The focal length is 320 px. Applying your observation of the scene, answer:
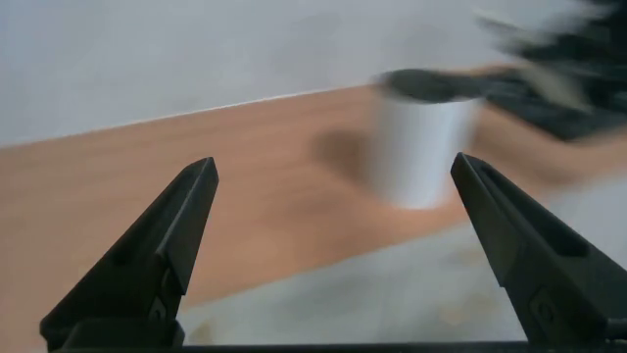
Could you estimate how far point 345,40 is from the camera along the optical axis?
0.946 m

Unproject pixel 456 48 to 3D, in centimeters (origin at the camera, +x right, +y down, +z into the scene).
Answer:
(50.5, -46.8, 112.4)

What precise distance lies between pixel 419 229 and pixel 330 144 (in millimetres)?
294

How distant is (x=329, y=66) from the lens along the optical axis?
979 mm

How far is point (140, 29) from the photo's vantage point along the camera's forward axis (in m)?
0.737

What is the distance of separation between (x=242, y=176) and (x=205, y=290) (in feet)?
0.859

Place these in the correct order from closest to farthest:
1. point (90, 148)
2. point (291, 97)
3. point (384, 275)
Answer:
1. point (384, 275)
2. point (90, 148)
3. point (291, 97)

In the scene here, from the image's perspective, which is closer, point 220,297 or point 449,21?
point 220,297

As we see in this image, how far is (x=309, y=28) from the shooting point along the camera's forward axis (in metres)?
0.885

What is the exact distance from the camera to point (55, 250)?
50.4 cm

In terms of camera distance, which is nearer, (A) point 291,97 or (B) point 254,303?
(B) point 254,303

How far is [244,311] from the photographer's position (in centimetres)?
48.8

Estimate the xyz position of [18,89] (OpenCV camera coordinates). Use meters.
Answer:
(-0.679, -0.208, 0.722)

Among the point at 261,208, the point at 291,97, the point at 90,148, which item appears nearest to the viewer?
the point at 261,208

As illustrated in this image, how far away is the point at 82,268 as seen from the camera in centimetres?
47.8

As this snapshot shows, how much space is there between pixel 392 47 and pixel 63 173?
37.55 inches

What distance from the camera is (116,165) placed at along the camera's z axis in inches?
26.90

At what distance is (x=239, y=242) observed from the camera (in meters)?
0.510

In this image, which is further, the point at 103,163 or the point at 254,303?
the point at 103,163

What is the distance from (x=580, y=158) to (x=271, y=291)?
0.730 m

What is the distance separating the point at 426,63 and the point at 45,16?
1062 millimetres

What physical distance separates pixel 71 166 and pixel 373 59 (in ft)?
2.864

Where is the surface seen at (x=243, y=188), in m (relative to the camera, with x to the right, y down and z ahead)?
(-0.135, 0.016, 0.615)
